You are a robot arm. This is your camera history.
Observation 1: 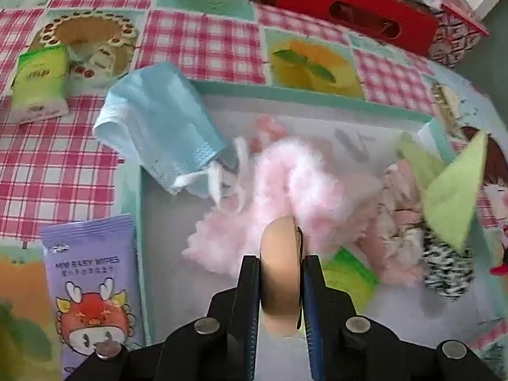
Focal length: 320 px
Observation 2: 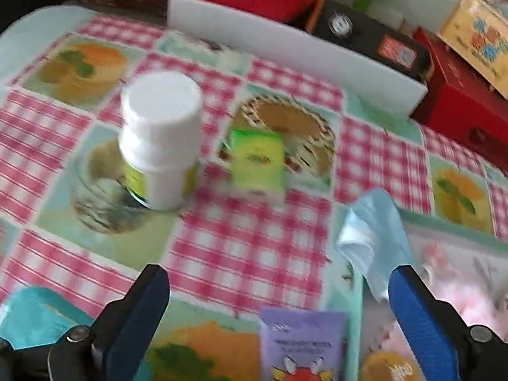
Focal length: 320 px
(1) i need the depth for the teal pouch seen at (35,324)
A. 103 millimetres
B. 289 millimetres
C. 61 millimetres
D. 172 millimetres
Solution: A. 103 millimetres
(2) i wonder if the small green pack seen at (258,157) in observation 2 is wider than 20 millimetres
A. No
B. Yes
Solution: B. Yes
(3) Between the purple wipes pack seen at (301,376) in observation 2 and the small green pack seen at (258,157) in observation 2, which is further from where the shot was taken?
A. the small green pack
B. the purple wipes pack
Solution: A. the small green pack
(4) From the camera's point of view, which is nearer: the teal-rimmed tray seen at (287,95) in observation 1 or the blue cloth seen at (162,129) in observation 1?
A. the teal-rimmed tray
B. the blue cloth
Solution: B. the blue cloth
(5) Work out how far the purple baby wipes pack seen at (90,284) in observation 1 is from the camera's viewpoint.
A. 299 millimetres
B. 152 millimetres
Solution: B. 152 millimetres
